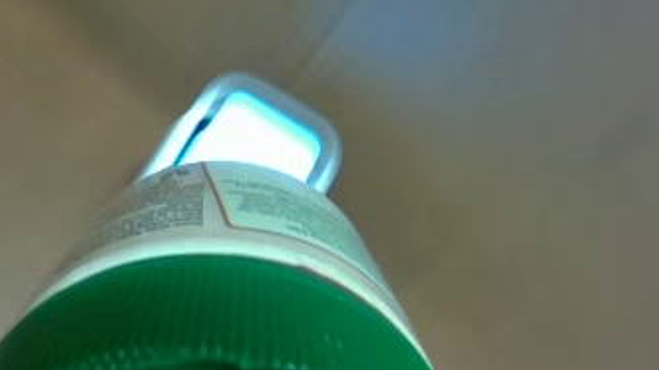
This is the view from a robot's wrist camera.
The distance between the lens and the spot at 622,4 is 30.5 cm.
Between the spot at 534,28 and the spot at 542,231, the greater distance from the camera belongs to the spot at 542,231.
Between the spot at 444,249 and the spot at 622,4, the distance is 18.5 cm.
From the viewpoint of this photo, the spot at 444,249 is 43.6 cm away.
